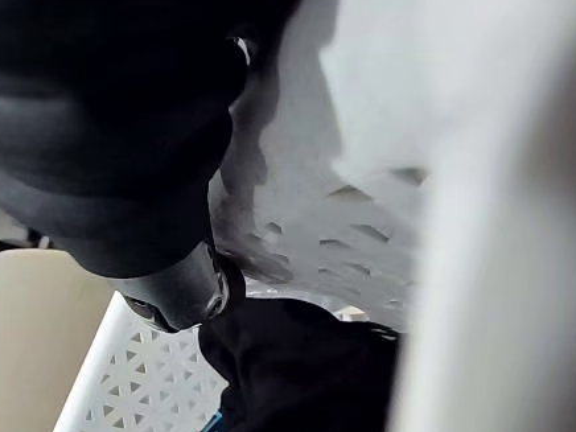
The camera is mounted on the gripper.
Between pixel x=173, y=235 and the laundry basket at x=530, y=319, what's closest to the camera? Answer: The laundry basket at x=530, y=319 is closest.
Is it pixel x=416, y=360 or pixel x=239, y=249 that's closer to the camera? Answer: Pixel x=416, y=360, by the look of it.
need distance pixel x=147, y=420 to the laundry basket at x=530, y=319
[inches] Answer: It's about 7.9 inches.
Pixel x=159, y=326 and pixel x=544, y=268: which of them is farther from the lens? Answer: It would be pixel x=159, y=326.
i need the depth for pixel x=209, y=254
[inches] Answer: Around 3.3 inches.
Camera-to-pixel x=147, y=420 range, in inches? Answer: Close to 7.7 inches.
